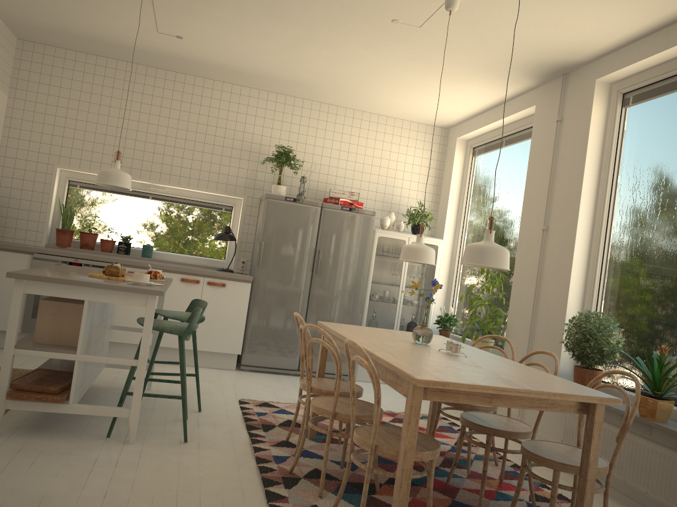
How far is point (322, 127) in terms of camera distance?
21.0ft

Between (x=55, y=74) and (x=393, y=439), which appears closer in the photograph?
(x=393, y=439)

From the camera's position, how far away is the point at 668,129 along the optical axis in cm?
375

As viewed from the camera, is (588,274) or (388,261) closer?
(588,274)

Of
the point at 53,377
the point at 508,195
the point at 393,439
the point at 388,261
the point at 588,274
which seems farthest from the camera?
the point at 388,261

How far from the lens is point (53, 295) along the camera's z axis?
315 centimetres

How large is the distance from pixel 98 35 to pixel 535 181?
4.05 meters

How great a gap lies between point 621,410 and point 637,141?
1825 millimetres

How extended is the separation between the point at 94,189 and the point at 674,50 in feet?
17.1

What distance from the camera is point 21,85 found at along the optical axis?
5.70 metres

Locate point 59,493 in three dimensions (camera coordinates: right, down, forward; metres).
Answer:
(-1.20, 1.05, 2.51)

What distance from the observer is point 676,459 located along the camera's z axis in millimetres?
3009

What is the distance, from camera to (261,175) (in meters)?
6.25

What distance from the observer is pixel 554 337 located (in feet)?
14.1

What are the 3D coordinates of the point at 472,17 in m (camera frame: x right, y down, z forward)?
(0.89, -1.54, 3.89)

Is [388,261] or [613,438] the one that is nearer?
[613,438]

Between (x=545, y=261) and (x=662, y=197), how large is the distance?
102 cm

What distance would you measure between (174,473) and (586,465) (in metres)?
1.92

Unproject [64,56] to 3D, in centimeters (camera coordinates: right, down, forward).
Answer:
(-270, -190, 579)

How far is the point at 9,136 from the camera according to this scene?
5.67 m

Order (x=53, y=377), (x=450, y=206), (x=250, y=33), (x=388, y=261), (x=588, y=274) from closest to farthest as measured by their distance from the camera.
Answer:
(x=53, y=377) < (x=588, y=274) < (x=250, y=33) < (x=388, y=261) < (x=450, y=206)

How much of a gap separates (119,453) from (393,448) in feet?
5.08

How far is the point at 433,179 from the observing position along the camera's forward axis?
22.0 feet
